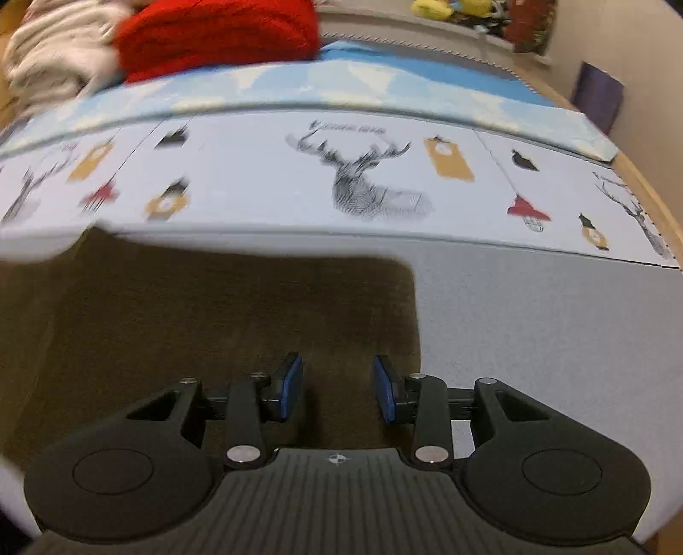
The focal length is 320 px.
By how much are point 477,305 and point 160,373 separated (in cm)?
26.2

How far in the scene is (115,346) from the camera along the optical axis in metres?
0.165

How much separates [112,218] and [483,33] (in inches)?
54.47

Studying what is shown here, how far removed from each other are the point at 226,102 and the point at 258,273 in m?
0.464

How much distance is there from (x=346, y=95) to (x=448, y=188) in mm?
313

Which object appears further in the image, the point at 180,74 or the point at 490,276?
the point at 180,74

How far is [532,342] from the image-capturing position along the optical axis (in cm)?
25.7

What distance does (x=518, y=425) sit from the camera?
6.2 centimetres

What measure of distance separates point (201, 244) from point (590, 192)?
63.7 cm

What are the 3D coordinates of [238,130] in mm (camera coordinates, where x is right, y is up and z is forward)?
(-159, 248, 447)

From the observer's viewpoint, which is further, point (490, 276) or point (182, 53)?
point (182, 53)

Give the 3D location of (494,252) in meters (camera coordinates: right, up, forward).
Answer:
(0.171, 0.040, 0.323)

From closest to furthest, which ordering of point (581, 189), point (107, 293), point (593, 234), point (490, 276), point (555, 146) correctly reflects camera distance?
point (107, 293)
point (490, 276)
point (593, 234)
point (581, 189)
point (555, 146)

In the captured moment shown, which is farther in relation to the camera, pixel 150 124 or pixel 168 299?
pixel 150 124

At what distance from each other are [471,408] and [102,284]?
0.259 metres

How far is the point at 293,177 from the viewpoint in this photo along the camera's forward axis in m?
0.374

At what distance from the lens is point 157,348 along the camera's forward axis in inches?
6.53

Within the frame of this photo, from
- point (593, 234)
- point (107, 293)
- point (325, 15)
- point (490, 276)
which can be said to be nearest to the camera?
point (107, 293)

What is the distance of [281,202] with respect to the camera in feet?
1.129

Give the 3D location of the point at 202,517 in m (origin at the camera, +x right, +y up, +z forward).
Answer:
(-0.022, -0.037, 0.039)

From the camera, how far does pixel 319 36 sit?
0.633m

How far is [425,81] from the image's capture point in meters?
0.650

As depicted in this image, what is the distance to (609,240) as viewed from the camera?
365 mm
